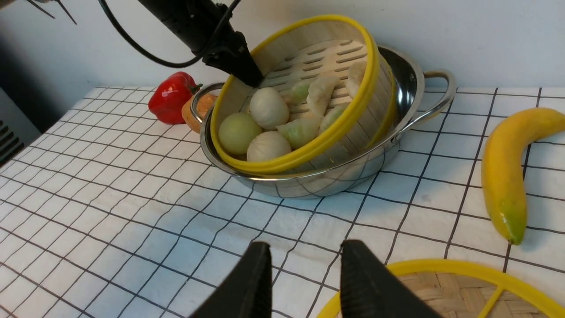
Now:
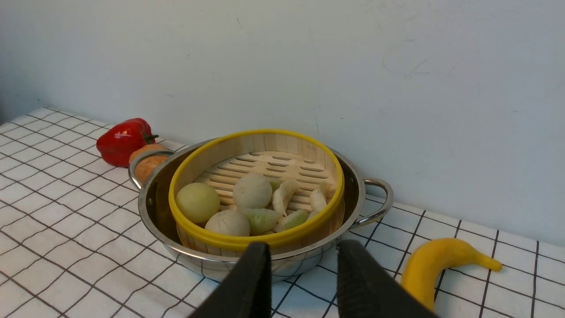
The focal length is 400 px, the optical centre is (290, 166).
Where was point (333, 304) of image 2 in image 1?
[412, 204]
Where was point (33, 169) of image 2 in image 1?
[102, 145]
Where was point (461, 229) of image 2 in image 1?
[542, 96]
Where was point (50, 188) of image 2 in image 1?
[121, 158]
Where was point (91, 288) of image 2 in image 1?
[178, 237]
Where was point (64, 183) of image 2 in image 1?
[131, 151]
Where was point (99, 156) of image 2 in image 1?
[155, 119]
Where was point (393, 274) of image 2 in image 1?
[471, 162]
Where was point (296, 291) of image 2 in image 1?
[371, 200]
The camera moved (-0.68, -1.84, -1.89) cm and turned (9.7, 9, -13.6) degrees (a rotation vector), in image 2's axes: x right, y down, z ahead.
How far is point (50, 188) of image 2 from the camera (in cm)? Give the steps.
In image 1: (121, 158)
Lens distortion: small
With the camera's turn undone = (121, 158) rotated by (-9.7, -9, 13.6) degrees = (40, 177)
Disparity in y = 177 - 188 = -11 px
Pixels from centre = 177 - 166 = 11 px
Depth = (focal length * move down - pixels from centre * move ahead) / disparity = (400 * (-1.84) - 11 * (-1.89)) / (-11) = (-736 - (-20.79)) / (-11) = -715.21 / (-11) = 65.0 cm
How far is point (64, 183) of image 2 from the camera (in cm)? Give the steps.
In image 1: (131, 151)
Lens distortion: small
With the camera's turn undone = (131, 151) rotated by (-9.7, -9, 13.6) degrees = (54, 172)
Disparity in y = 172 - 183 = -11 px
Pixels from centre = 172 - 166 = 6 px
Depth = (focal length * move down - pixels from centre * move ahead) / disparity = (400 * (-1.84) - 6 * (-1.89)) / (-11) = (-736 - (-11.34)) / (-11) = -724.66 / (-11) = 65.9 cm
